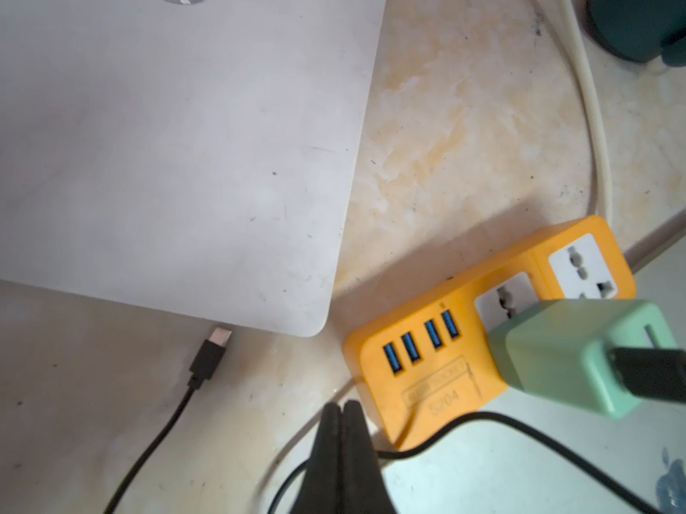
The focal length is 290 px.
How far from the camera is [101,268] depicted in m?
0.12

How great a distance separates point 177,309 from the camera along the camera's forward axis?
12.5 centimetres

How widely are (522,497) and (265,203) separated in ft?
0.62

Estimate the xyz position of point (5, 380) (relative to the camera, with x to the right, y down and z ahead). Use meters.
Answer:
(-0.140, 0.048, 0.118)

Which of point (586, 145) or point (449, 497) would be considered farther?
point (586, 145)

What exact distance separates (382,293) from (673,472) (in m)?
0.20

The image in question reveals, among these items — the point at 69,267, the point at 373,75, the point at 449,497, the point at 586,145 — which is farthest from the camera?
the point at 586,145

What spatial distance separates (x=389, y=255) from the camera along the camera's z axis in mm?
164

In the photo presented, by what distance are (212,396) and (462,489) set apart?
127 millimetres

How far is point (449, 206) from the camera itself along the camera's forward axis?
0.583ft

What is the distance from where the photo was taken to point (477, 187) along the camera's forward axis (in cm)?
18.4

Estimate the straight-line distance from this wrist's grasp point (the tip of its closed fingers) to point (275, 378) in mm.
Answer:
56

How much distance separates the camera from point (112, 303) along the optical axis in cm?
13.0

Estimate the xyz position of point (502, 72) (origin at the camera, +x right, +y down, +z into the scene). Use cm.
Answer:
(11.2, -12.2, 20.3)

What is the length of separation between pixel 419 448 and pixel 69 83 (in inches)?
8.77

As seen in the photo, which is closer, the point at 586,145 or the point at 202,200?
the point at 202,200

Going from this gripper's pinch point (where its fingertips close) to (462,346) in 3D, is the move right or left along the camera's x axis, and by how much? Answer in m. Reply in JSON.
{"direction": "right", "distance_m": 0.056}

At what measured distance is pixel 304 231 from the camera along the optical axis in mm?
141

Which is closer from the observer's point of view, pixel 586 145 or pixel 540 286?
pixel 540 286

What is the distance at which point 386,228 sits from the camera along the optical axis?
0.545 feet

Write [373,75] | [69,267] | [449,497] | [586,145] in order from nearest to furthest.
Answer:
1. [69,267]
2. [449,497]
3. [373,75]
4. [586,145]

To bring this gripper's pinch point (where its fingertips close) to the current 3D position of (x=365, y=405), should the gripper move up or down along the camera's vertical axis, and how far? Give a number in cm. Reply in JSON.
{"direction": "down", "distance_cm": 2.0}

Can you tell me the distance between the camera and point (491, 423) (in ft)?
0.49

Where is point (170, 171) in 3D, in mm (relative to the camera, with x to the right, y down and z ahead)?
(-79, -36, 130)

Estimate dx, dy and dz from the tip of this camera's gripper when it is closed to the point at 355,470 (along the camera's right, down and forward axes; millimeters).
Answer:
(4, -3, -29)

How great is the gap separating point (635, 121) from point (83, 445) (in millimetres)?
393

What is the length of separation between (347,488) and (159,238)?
0.384 feet
